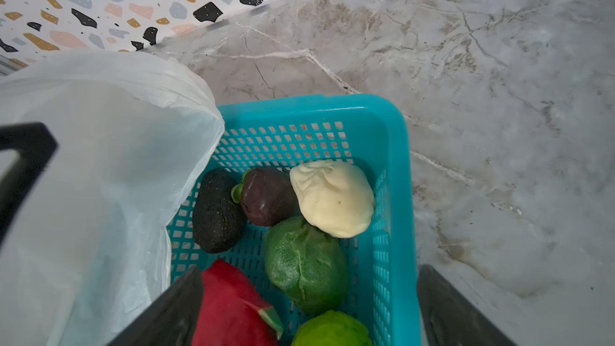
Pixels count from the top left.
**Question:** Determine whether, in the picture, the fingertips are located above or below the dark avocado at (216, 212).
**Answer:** In the picture, the fingertips are below the dark avocado at (216, 212).

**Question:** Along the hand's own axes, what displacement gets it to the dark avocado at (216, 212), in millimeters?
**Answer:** It's 95 mm left, 86 mm down and 131 mm forward in the gripper's frame.

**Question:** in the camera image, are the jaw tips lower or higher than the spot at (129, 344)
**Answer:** In the camera image, the jaw tips appear higher than the spot at (129, 344).

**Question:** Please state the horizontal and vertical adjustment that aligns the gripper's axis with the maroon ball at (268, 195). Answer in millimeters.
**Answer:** The sideways and vertical offset from the gripper's axis to the maroon ball at (268, 195) is 39 mm left and 64 mm down.

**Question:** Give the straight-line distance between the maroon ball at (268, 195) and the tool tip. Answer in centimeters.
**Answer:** 14.8 cm.

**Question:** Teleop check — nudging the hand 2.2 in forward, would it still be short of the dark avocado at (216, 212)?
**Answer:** Yes

